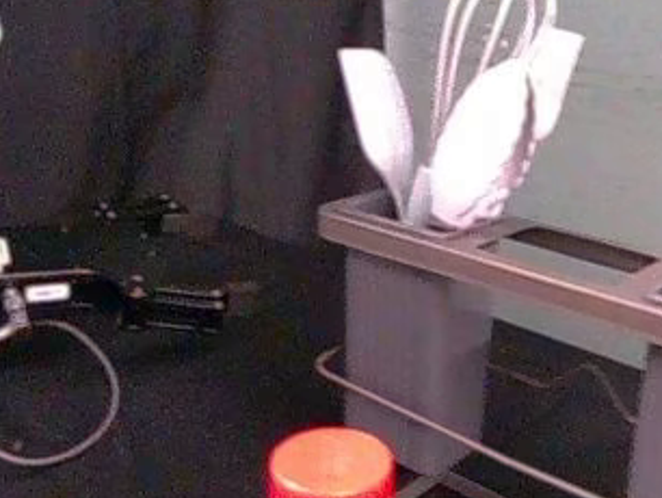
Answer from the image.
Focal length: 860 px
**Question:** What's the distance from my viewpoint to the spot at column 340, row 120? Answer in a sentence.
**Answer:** From where the picture was taken, the spot at column 340, row 120 is about 102.8 cm away.

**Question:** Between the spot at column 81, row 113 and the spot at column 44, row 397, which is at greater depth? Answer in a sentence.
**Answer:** Checking the spot at column 81, row 113 against the spot at column 44, row 397, the farther from the camera turns out to be the spot at column 81, row 113.

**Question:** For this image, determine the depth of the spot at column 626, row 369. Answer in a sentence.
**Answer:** From the viewpoint of this photo, the spot at column 626, row 369 is 59.9 cm away.

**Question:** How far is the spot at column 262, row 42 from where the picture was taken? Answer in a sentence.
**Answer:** From the lens, the spot at column 262, row 42 is about 100.6 cm away.

